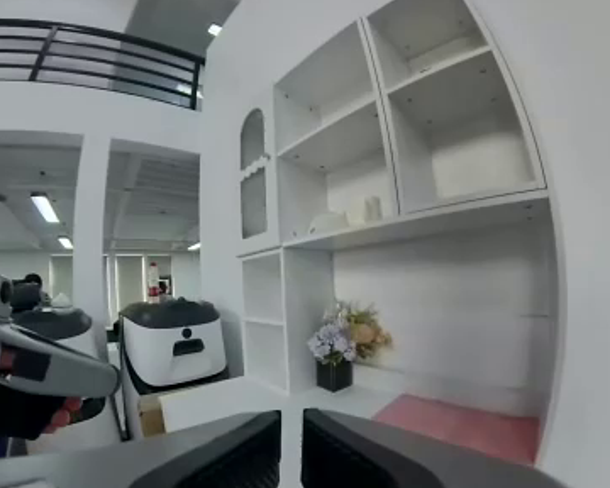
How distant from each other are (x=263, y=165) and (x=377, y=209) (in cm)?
45.1

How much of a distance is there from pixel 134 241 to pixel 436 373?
5.503 m

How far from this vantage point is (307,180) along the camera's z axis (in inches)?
37.78

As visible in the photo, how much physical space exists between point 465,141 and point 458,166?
0.078 metres

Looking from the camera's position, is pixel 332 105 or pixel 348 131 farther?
pixel 332 105

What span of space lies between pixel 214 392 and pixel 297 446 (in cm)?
44.8

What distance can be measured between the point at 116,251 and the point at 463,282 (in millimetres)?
5721

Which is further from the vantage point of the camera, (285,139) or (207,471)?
(285,139)

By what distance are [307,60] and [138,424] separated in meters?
1.821

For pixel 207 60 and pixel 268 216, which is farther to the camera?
pixel 207 60

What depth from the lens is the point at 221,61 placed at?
1983mm

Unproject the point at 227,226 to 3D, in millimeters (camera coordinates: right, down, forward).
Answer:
(-499, -123, 1636)

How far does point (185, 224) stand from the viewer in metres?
4.330

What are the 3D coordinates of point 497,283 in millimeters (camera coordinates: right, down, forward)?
(506, 88, 580)

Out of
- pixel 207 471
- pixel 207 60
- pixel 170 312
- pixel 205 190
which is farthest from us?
pixel 207 60

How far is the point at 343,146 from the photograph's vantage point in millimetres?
841

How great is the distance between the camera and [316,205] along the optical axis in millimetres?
971

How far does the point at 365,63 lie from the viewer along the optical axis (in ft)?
2.711

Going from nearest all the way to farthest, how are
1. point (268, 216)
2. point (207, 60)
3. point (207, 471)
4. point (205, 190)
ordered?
point (207, 471), point (268, 216), point (205, 190), point (207, 60)

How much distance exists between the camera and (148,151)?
6.397 feet

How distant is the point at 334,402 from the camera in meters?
0.697

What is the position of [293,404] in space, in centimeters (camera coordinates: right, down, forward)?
(-3.2, 49.5, 69.5)

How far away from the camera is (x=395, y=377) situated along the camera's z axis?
724mm
